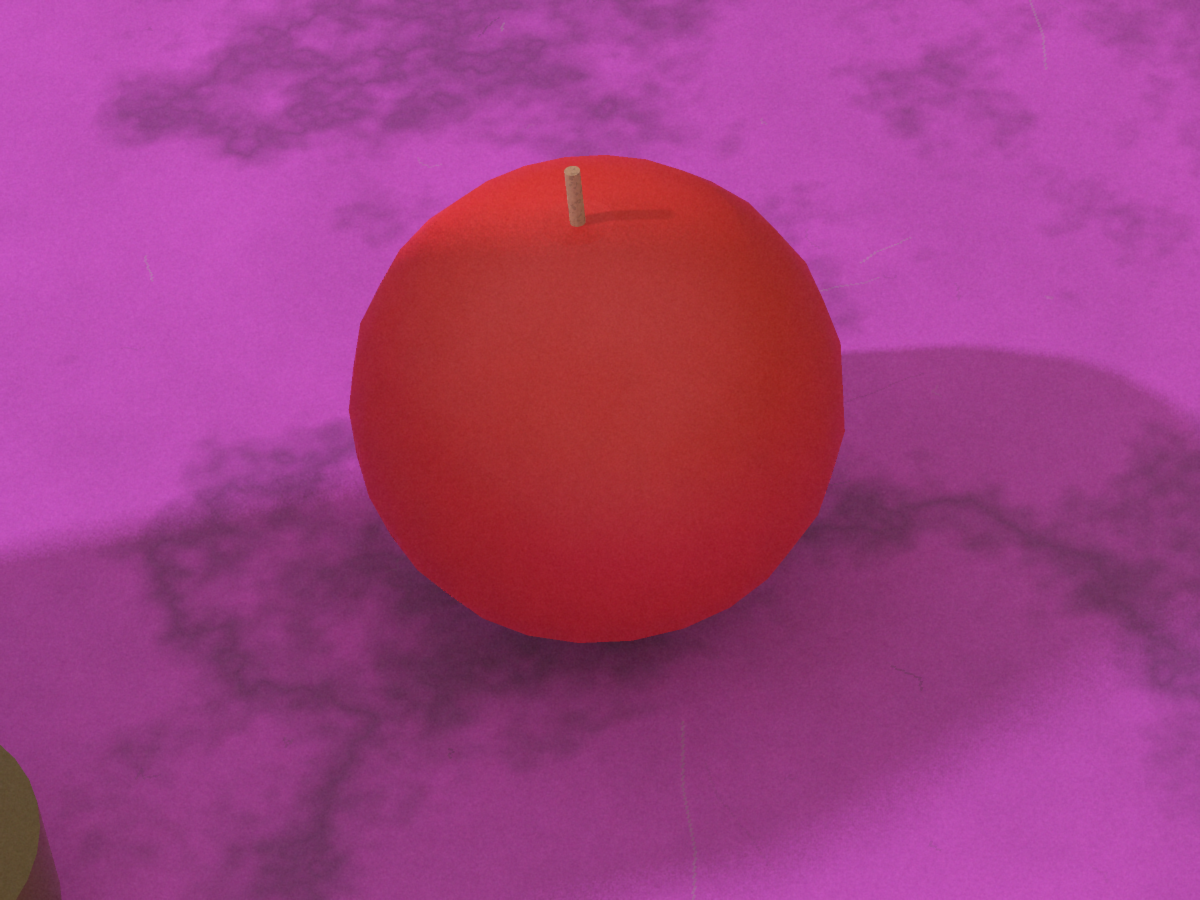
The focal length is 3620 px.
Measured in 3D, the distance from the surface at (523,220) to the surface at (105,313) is 14 cm.
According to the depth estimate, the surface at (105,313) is 68 cm from the camera.
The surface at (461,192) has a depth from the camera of 70 cm.
